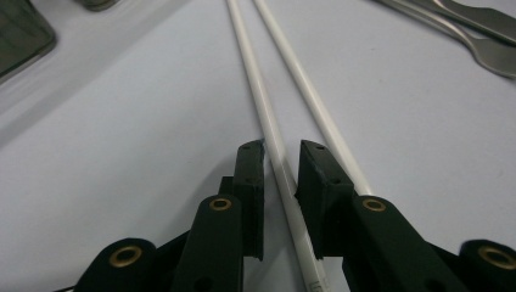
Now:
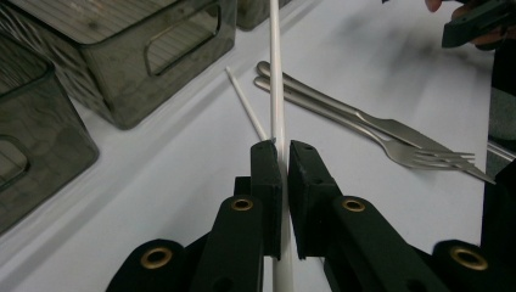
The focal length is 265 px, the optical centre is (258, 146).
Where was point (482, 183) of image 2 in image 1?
out of view
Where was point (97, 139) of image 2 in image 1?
[57, 20]
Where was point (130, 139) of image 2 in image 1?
[101, 23]
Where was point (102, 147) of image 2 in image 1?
[63, 32]
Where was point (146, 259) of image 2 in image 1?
on the gripper
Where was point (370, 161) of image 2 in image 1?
[447, 67]
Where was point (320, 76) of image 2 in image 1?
out of view
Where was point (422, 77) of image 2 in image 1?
out of view
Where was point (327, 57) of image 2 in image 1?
out of view
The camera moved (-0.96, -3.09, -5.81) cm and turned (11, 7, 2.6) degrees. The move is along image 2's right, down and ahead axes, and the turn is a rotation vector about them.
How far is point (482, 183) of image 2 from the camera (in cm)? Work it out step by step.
Match in image 1: out of view, so can't triangulate
Depth: about 22.3 cm
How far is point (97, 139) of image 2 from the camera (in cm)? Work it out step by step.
Match in image 1: (57, 20)
Lens distortion: small
Without the rotation = (57, 20) rotated by (-11, -7, -2.6) degrees = (13, 78)
Disparity in x = 13 - 97 = -84 px
Pixels from centre = 13 - 258 = -245 px
Depth = (focal length * move right - pixels from centre * move ahead) / disparity = (265 * (-0.96) - (-245) * (-5.81)) / (-84) = (-254.4 - 1423.45) / (-84) = -1677.85 / (-84) = 20.0 cm
